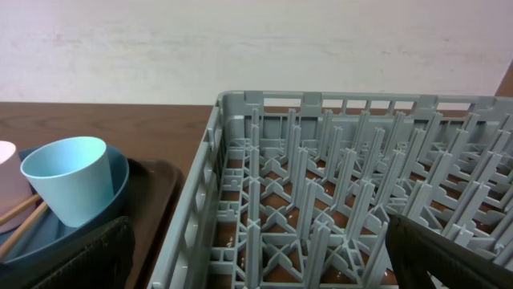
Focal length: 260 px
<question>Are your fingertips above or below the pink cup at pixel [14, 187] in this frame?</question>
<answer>below</answer>
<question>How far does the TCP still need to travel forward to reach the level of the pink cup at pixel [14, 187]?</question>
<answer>157 millimetres</answer>
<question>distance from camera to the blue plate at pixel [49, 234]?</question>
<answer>286 millimetres</answer>
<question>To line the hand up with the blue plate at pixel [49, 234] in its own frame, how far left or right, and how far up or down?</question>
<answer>229 millimetres to the left and 139 millimetres down</answer>
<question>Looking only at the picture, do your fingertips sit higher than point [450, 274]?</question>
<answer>yes</answer>
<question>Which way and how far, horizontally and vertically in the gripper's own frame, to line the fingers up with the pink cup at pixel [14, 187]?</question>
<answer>256 millimetres to the left and 86 millimetres down</answer>
